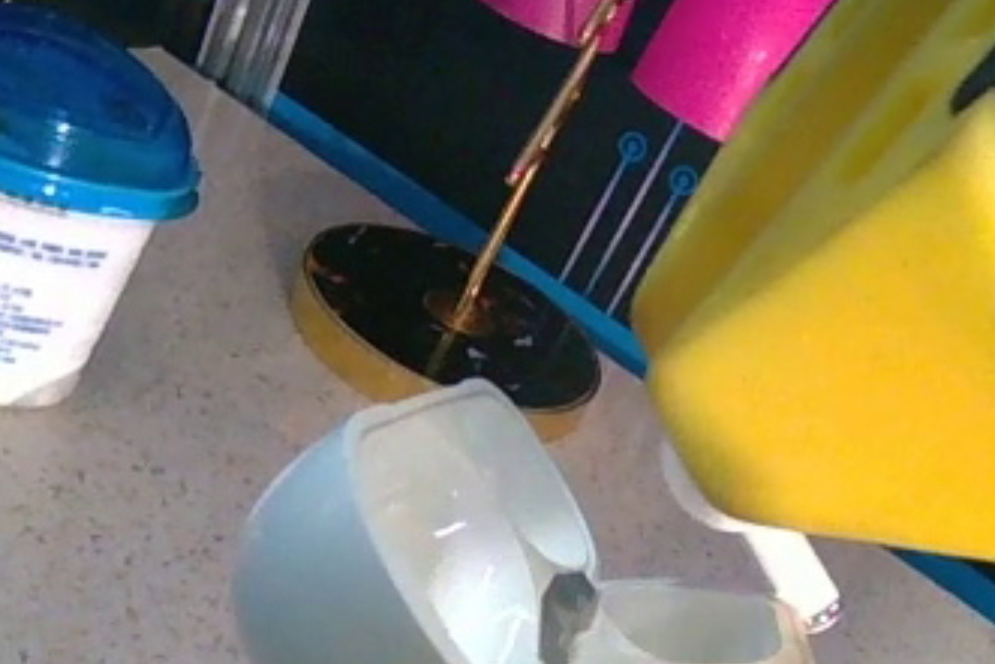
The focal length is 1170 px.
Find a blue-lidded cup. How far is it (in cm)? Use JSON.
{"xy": [34, 151], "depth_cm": 34.1}
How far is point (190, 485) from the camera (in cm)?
41.2
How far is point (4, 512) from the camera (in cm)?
36.1
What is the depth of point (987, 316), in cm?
7.2
